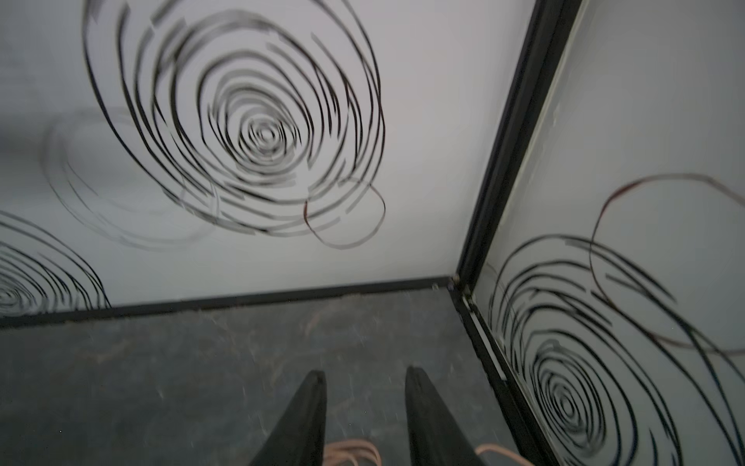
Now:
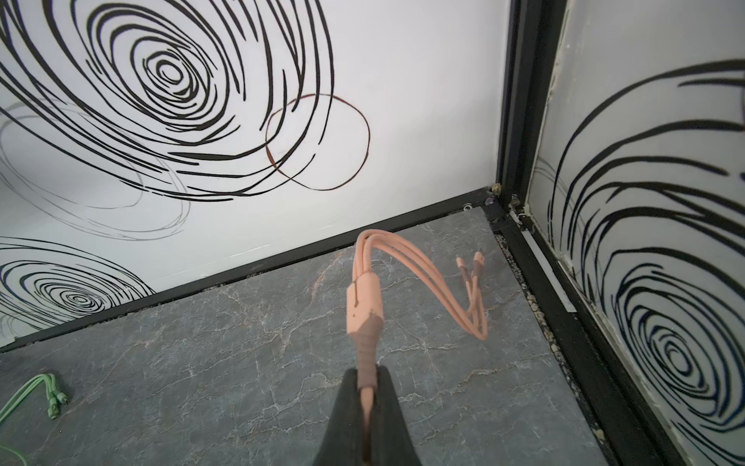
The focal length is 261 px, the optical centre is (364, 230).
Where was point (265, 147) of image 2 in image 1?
[305, 203]
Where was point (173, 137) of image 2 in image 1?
[236, 174]
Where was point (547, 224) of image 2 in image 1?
[488, 311]
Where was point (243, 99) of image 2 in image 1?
[308, 167]
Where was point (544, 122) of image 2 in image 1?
[494, 241]
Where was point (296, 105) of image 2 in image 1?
[343, 183]
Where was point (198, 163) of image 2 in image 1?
[243, 198]
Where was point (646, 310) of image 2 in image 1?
[550, 373]
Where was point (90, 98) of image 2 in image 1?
[191, 128]
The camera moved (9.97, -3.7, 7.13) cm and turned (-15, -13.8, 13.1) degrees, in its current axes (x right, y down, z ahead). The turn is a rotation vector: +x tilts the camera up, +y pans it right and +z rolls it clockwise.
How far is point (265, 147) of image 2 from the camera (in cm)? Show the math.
Same point in image 1: (305, 203)
Lens distortion: small
With the camera's turn undone = (305, 203) rotated by (15, 13.8, -13.1) degrees = (354, 140)
Shift in x = 354 - 265 = 89 px
Pixels from centre = 354 - 364 = -10 px
Depth = (focal length × move right - pixels from centre × move ahead) / shift = (261 × 9.97 - (-10) × 7.13) / 89 = (2602.17 - (-71.3)) / 89 = 2673.47 / 89 = 30.0 cm
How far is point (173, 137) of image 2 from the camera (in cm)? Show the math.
Same point in image 1: (236, 174)
Lens distortion: small
With the camera's turn undone = (236, 174) rotated by (15, 13.8, -13.1) degrees = (284, 130)
Shift in x = 284 - 173 = 111 px
Pixels from centre = 284 - 364 = -80 px
Depth = (focal length × move right - pixels from centre × move ahead) / shift = (261 × 9.97 - (-80) × 7.13) / 111 = (2602.17 - (-570.4)) / 111 = 3172.57 / 111 = 28.6 cm
